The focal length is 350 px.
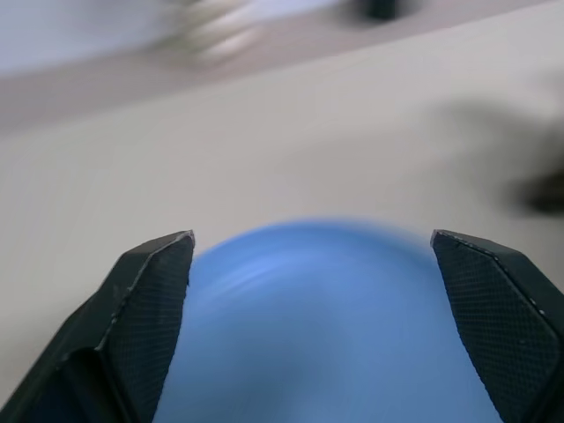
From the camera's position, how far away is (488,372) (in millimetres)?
76

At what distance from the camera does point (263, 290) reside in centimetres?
19.3

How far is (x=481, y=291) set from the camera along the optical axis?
7.8cm

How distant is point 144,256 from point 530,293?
0.076 m

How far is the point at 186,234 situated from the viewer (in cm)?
9.6

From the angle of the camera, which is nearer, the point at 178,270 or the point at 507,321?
the point at 507,321

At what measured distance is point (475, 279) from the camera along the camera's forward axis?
0.080 metres

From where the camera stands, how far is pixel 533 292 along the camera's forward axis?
6.4cm

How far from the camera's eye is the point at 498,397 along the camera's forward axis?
72 mm

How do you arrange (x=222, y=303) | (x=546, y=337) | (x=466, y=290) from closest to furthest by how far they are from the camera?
1. (x=546, y=337)
2. (x=466, y=290)
3. (x=222, y=303)

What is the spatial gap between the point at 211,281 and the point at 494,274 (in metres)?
0.144

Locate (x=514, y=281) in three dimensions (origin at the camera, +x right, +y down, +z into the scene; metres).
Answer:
(0.045, 0.013, 0.067)

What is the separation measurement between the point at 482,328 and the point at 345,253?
0.410 ft

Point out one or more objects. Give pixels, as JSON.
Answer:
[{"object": "plate", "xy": [325, 344]}]

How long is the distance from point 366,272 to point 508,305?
0.128 metres

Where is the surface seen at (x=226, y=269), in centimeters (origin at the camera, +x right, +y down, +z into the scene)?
(-3.0, 3.1, 19.3)

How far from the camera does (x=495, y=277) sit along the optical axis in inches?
2.84

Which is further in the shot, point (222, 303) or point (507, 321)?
point (222, 303)
